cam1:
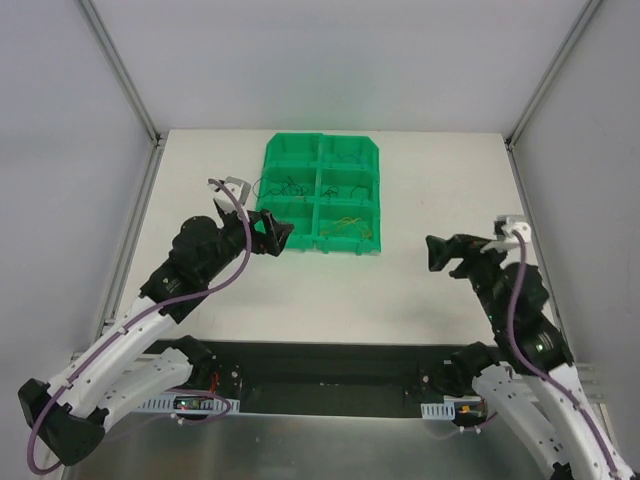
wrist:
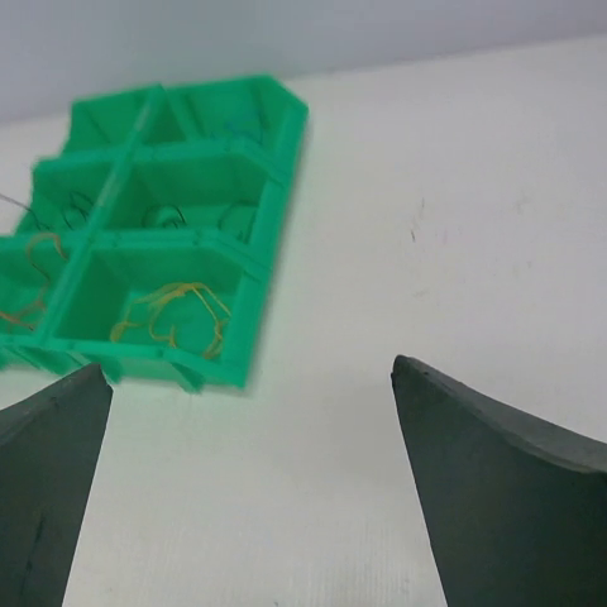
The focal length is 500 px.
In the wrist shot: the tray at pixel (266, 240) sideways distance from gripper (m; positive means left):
-0.012
